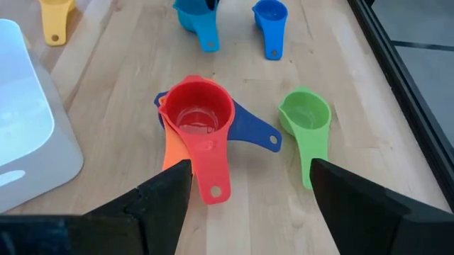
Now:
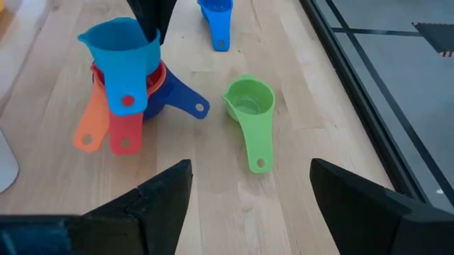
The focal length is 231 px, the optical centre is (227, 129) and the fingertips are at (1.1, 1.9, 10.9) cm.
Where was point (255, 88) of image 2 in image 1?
[310, 102]
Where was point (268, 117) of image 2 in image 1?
[324, 132]
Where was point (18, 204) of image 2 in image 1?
[82, 195]
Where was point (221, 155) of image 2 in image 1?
[273, 168]
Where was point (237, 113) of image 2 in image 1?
[293, 126]
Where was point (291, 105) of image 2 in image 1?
[343, 121]
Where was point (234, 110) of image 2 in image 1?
[290, 123]
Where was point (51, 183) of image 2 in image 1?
[111, 178]
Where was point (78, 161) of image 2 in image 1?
[135, 157]
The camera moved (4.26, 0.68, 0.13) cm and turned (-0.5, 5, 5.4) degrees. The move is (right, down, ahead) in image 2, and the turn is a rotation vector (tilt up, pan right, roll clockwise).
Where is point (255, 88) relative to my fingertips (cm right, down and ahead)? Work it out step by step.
Match in image 1: (310, 102)
Lens distortion: small
Corrected for the turn = (310, 102) rotated by (0.5, -5, -5.4) degrees = (285, 94)
Disparity in x = 285 − 255 = 30 px
Pixels from centre = 285 − 227 = 58 px
Depth = (focal length × move right − pixels from centre × move ahead) ÷ disparity = (231 × 4.26 − 58 × 0.13) ÷ 30 = (984.06 − 7.54) ÷ 30 = 976.52 ÷ 30 = 32.6 cm
Right of the camera ≈ 3.8 cm
Down from the camera ≈ -5.7 cm
Offset = (right, down, depth) − fingertips = (3.8, -5.7, 32.6) − (1.1, 1.9, 10.9) = (2.7, -7.6, 21.7) cm
Is that point where the fingertips would close? no
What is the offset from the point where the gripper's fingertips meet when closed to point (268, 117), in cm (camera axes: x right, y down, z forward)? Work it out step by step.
Match in image 1: (324, 132)
Lens distortion: small
Corrected for the turn = (324, 132) rotated by (0.5, -5, -5.4) degrees = (301, 122)
Disparity in x = 301 − 268 = 33 px
Pixels from centre = 301 − 227 = 74 px
Depth = (focal length × move right − pixels from centre × move ahead) ÷ disparity = (231 × 4.26 − 74 × 0.13) ÷ 33 = (984.06 − 9.62) ÷ 33 = 974.44 ÷ 33 = 29.5 cm
Right of the camera = (x − centre x) × depth ÷ focal length = (268 − 227) × 29.5 ÷ 231 = 5.2 cm
Down from the camera = (y − centre y) × depth ÷ focal length = (117 − 129) × 29.5 ÷ 231 = -1.5 cm
Offset = (right, down, depth) − fingertips = (5.2, -1.5, 29.5) − (1.1, 1.9, 10.9) = (4.1, -3.4, 18.6) cm
Is that point where the fingertips would close? no
